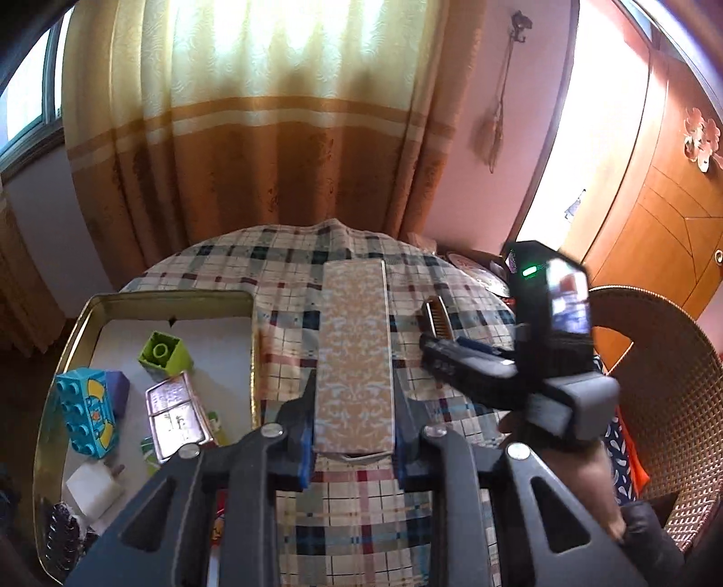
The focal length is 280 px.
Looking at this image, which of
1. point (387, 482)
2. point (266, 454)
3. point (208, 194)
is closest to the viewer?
point (266, 454)

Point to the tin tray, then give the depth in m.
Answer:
[167, 298], 0.226 m

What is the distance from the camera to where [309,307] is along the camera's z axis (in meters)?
0.297

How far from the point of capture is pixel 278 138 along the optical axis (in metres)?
0.507

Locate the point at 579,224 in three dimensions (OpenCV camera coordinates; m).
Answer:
(1.398, -0.523, 1.226)

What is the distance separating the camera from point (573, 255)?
4.305 feet

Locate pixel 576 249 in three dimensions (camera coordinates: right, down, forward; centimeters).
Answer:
(139.0, -37.2, 127.8)

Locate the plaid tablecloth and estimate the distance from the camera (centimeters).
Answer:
[289,280], 32.5 centimeters

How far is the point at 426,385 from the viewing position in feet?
0.819

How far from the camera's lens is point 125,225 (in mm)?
490

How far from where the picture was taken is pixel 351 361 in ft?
0.295

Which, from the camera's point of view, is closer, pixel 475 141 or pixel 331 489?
pixel 331 489

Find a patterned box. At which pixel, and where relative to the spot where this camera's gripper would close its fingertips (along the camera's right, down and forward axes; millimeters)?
(355, 357), offset (1, -19, -40)

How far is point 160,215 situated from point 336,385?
2.269 feet

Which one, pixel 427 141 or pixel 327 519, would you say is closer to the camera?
pixel 327 519

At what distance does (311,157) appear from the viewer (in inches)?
20.65

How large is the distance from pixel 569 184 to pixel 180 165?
3661 millimetres

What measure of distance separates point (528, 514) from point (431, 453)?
36mm

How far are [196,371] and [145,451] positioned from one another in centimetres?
9.1

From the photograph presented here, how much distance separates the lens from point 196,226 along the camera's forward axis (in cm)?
56.2
